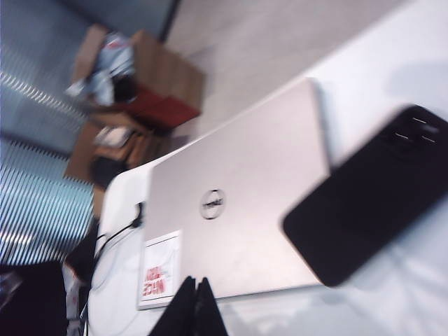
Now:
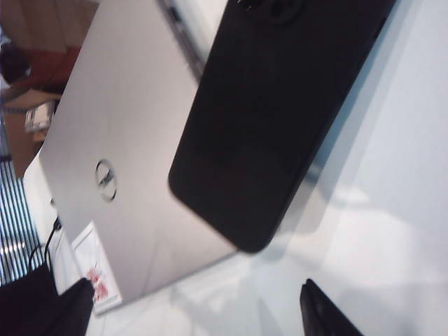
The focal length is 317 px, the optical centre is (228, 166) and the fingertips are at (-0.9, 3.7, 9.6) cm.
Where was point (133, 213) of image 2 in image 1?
[227, 234]
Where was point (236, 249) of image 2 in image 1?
[317, 280]
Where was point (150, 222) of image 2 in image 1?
[240, 245]
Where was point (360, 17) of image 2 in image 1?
out of view
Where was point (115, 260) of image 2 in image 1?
[188, 265]
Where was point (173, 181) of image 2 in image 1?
[287, 220]
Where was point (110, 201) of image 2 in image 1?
[208, 219]
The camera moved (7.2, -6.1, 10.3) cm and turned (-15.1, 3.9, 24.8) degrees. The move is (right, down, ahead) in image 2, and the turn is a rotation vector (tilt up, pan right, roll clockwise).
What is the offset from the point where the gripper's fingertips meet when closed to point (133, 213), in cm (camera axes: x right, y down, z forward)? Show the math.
Same point in image 1: (227, 234)
Lens distortion: small
With the camera's turn undone = (227, 234) rotated by (15.1, -3.9, -24.8) degrees = (217, 151)
Parallax in x = 217 - 133 = 84 px
Pixels from centre = 217 - 228 = -11 px
Depth = (focal length * move right - pixels from centre * move ahead) / parallax = (317 * 7.2 - (-11) * 10.3) / 84 = (2282.4 - (-113.3)) / 84 = 2395.7 / 84 = 28.5 cm
Right of the camera = (x - centre x) * depth / focal length = (133 - 228) * 28.5 / 317 = -8.5 cm
Down from the camera = (y - centre y) * depth / focal length = (213 - 166) * 28.5 / 317 = 4.2 cm
Offset = (right, down, depth) - fingertips = (-8.5, 4.2, 28.5) - (-0.9, 3.7, 9.6) = (-7.6, 0.5, 18.9) cm
Is that point where the fingertips would close? no
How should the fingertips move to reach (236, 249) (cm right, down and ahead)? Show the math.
Same point in image 1: (317, 280)
Lens distortion: small
With the camera's turn undone = (317, 280) rotated by (15.1, -3.9, -24.8) degrees = (311, 153)
Parallax in y = 153 - 249 = -96 px
Pixels from centre = 153 - 166 = -13 px
Depth = (focal length * move down - pixels from centre * move ahead) / parallax = (317 * (-6.1) - (-13) * 10.3) / (-96) = (-1933.7 - (-133.9)) / (-96) = -1799.8 / (-96) = 18.7 cm
Right of the camera = (x - centre x) * depth / focal length = (236 - 228) * 18.7 / 317 = 0.5 cm
Down from the camera = (y - centre y) * depth / focal length = (249 - 166) * 18.7 / 317 = 4.9 cm
Offset = (right, down, depth) - fingertips = (0.5, 4.9, 18.7) - (-0.9, 3.7, 9.6) = (1.4, 1.2, 9.1) cm
Is that point where the fingertips would close? no
